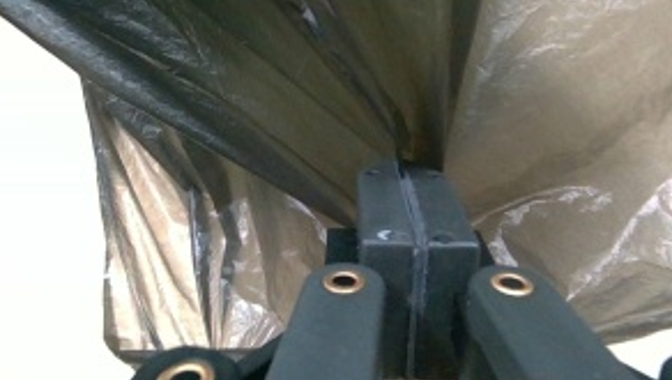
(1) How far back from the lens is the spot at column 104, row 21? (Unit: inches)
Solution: 4.1
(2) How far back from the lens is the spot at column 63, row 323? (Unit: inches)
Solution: 7.6
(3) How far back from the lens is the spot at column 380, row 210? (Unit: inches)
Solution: 3.5
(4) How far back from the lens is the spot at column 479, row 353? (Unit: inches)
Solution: 2.9
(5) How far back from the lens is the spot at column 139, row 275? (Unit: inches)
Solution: 7.4
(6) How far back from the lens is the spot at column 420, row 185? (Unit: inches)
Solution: 4.0
